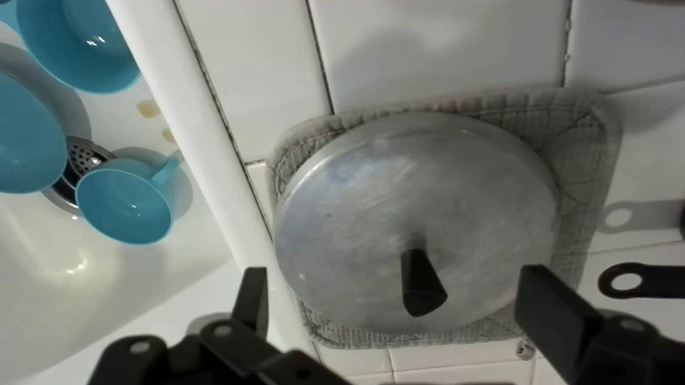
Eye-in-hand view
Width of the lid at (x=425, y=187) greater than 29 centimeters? No.
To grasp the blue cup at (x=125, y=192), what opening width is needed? 10.0 centimeters.
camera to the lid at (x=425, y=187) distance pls 22.5 centimeters.
